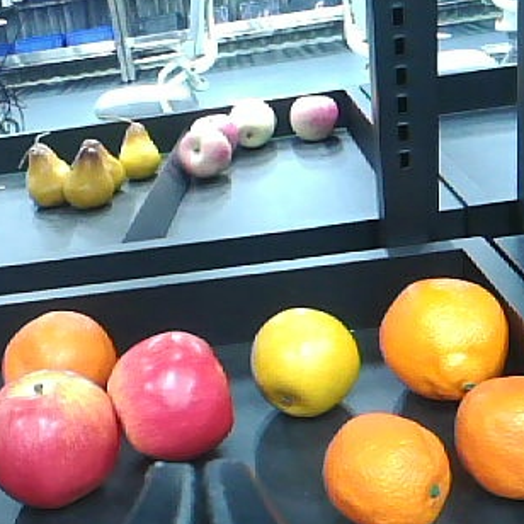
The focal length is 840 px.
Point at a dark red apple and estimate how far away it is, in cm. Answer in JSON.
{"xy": [167, 383], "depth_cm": 57.9}
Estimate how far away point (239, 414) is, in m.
0.683
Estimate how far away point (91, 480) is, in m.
0.578
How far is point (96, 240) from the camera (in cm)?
113.9
